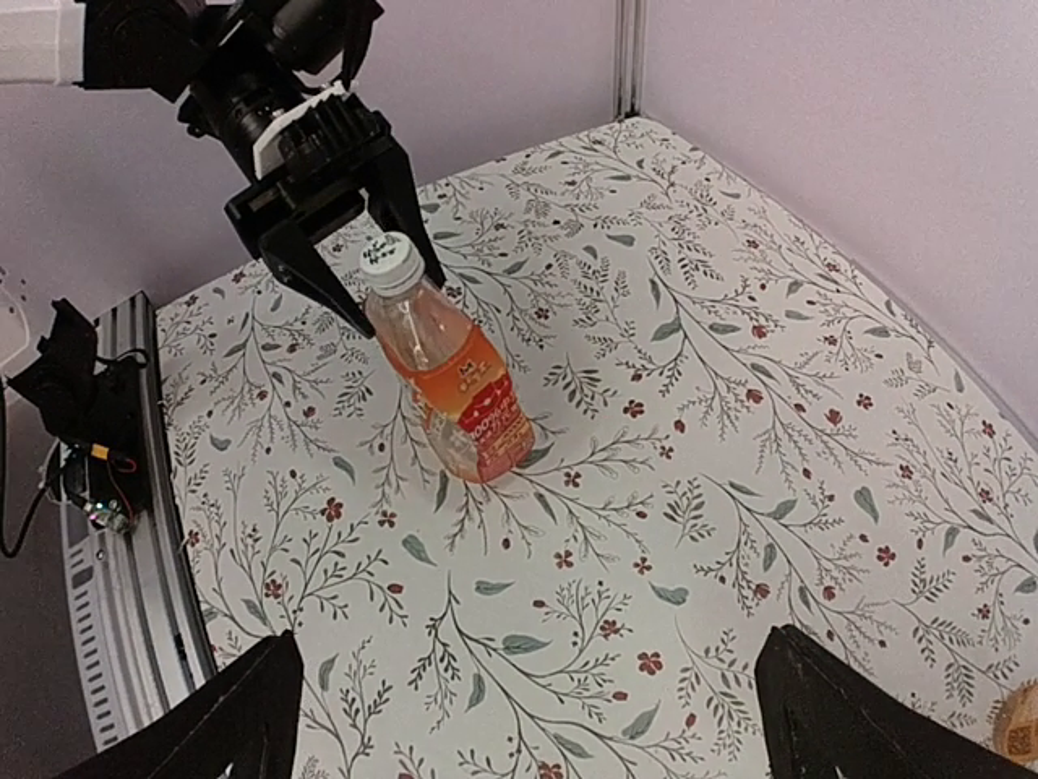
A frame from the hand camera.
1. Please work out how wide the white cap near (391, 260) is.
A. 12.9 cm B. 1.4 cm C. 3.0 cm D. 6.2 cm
C
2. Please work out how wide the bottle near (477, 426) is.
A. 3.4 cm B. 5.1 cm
B
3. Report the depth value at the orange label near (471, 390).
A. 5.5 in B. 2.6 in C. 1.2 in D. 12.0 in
D
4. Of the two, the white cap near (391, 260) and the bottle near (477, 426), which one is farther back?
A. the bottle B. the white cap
A
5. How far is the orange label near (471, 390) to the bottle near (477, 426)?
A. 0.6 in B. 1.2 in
B
